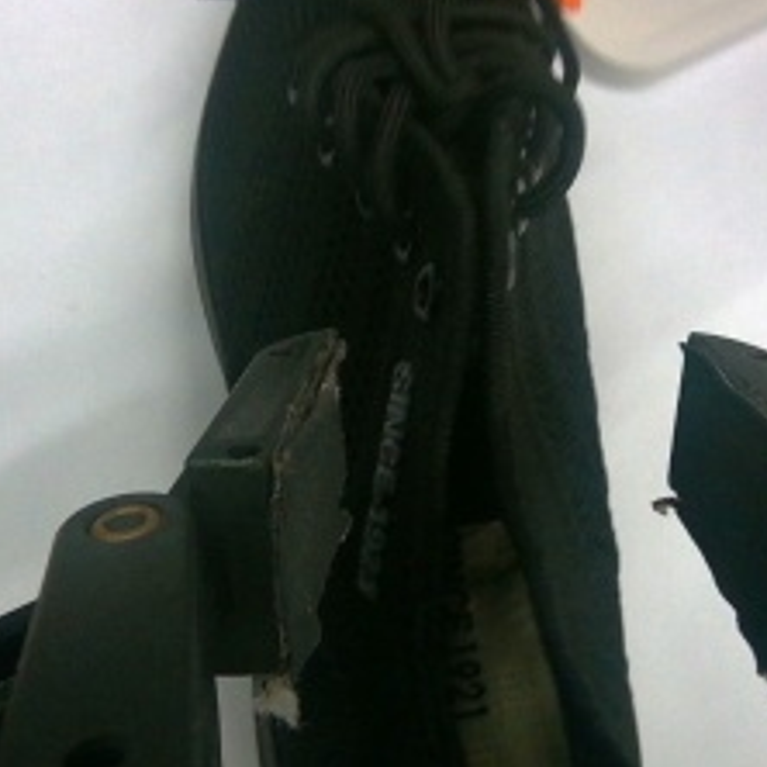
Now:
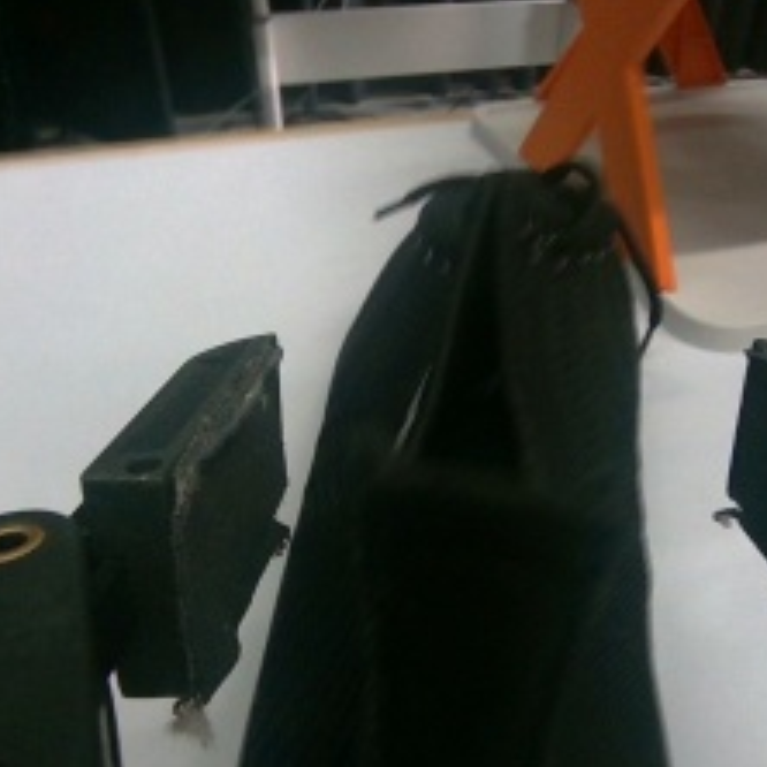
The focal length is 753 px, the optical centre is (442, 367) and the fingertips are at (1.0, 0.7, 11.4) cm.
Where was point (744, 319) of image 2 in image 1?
[649, 53]
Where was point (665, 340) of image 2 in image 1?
[584, 86]
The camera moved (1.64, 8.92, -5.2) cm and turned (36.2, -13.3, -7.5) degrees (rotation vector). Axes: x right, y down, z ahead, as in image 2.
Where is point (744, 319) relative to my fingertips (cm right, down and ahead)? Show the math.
In image 1: (649, 53)
Lens distortion: small
Corrected for the turn = (649, 53) rotated by (-36.2, 13.3, 7.5) degrees = (854, 588)
Shift in y = 588 - 319 = 269 px
Pixels from centre = 588 - 367 = 221 px
Depth = (focal length * move down - pixels from centre * move ahead) / shift = (753 * 8.92 - 221 * (-5.2)) / 269 = (6716.76 - (-1149.2)) / 269 = 7865.96 / 269 = 29.2 cm
Right of the camera = (x - centre x) * depth / focal length = (744 - 442) * 29.2 / 753 = 11.7 cm
Down from the camera = (y - centre y) * depth / focal length = (319 - 367) * 29.2 / 753 = -1.9 cm
Offset = (right, down, depth) - fingertips = (11.7, -1.9, 29.2) - (1.0, 0.7, 11.4) = (10.7, -2.6, 17.8) cm
Between the fingers? no
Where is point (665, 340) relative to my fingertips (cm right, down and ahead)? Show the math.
In image 1: (584, 86)
Lens distortion: small
Corrected for the turn = (584, 86) rotated by (-36.2, 13.3, 7.5) degrees = (783, 613)
Shift in y = 613 - 340 = 273 px
Pixels from centre = 613 - 367 = 246 px
Depth = (focal length * move down - pixels from centre * move ahead) / shift = (753 * 8.92 - 246 * (-5.2)) / 273 = (6716.76 - (-1279.2)) / 273 = 7995.96 / 273 = 29.3 cm
Right of the camera = (x - centre x) * depth / focal length = (665 - 442) * 29.3 / 753 = 8.7 cm
Down from the camera = (y - centre y) * depth / focal length = (340 - 367) * 29.3 / 753 = -1.1 cm
Offset = (right, down, depth) - fingertips = (8.7, -1.1, 29.3) - (1.0, 0.7, 11.4) = (7.7, -1.8, 17.9) cm
Between the fingers? no
